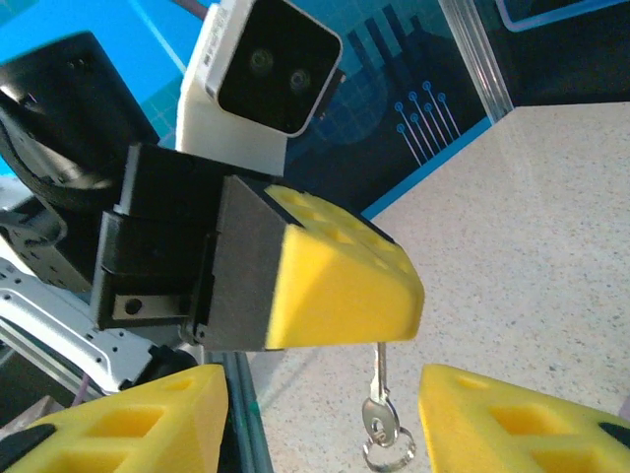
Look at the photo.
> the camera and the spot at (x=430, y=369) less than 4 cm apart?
Nope
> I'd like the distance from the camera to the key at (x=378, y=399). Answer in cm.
Roughly 10.6 cm
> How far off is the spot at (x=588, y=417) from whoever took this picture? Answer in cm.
Roughly 6.5 cm
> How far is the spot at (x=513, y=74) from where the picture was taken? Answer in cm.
Roughly 77.6 cm
